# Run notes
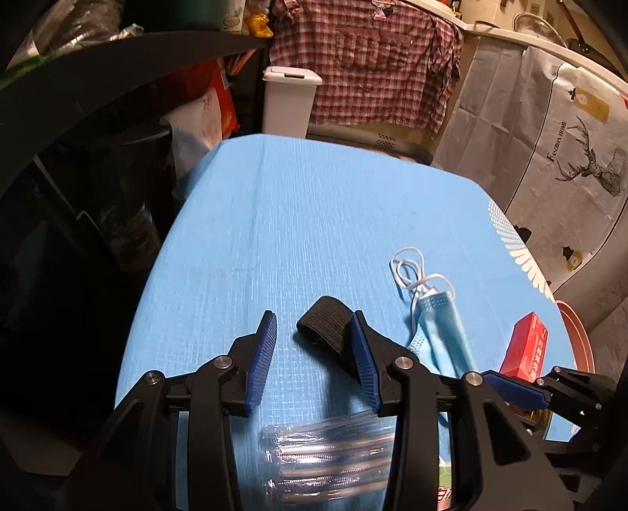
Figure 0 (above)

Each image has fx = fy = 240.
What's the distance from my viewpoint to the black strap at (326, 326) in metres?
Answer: 0.126 m.
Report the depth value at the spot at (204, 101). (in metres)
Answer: 0.339 m.
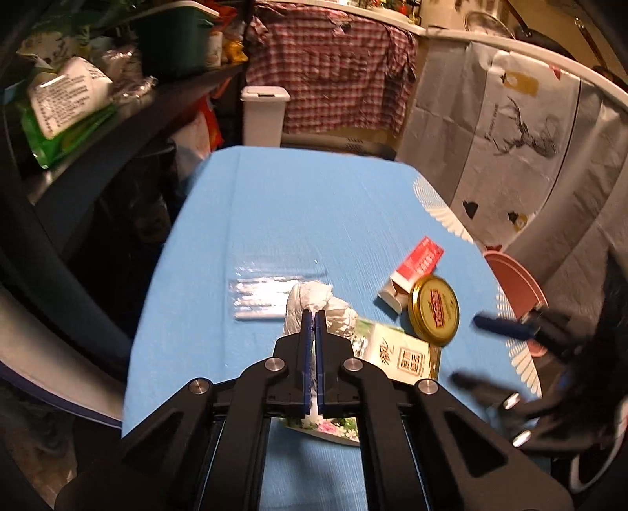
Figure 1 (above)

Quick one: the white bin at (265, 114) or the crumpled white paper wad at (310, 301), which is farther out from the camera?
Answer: The white bin.
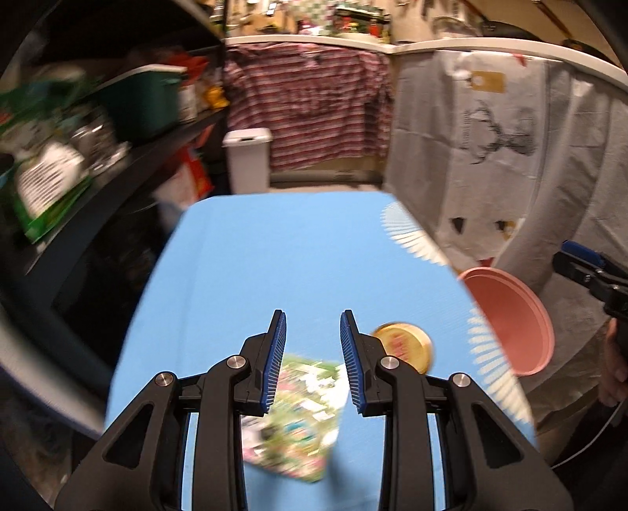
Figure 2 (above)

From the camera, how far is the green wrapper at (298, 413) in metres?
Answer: 0.183 m.
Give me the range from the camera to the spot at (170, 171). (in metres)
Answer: 0.549 m.
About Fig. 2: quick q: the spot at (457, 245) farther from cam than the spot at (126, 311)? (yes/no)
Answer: Yes.
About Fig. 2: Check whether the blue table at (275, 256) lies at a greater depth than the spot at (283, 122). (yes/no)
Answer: No.
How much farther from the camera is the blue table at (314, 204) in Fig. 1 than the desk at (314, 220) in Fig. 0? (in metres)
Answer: 0.138 m.
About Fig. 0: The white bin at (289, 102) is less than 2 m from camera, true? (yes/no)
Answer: Yes.
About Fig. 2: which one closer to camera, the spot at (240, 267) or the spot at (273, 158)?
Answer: The spot at (240, 267).
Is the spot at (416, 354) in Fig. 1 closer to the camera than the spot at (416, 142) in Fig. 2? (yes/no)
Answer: Yes.
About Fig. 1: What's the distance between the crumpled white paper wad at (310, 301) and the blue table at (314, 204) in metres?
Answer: 0.236 m.
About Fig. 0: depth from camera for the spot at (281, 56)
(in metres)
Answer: 0.703 m.
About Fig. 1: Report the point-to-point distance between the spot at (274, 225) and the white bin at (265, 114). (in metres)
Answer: 0.757 m.
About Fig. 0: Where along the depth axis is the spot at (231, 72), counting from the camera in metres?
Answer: 0.501 m.
